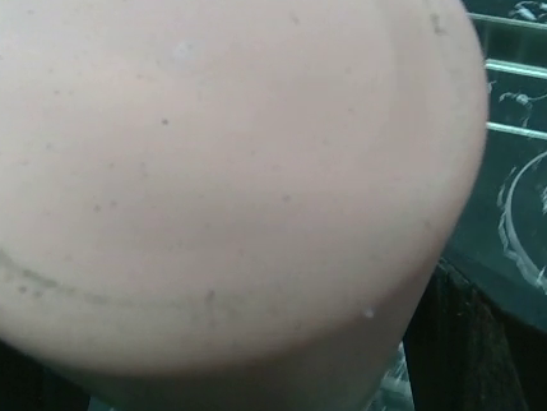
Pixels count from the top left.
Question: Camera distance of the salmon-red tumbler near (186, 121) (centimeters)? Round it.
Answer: Roughly 6cm from the viewpoint.

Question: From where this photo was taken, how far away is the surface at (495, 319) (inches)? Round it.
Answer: 3in from the camera.

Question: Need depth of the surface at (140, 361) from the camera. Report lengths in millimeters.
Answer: Close to 53mm.

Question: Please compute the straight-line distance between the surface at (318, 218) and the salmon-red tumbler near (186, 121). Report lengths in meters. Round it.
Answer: My estimate is 0.02m.

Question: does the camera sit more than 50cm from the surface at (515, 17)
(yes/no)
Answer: No.

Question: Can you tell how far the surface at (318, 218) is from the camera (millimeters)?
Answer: Roughly 55mm from the viewpoint.

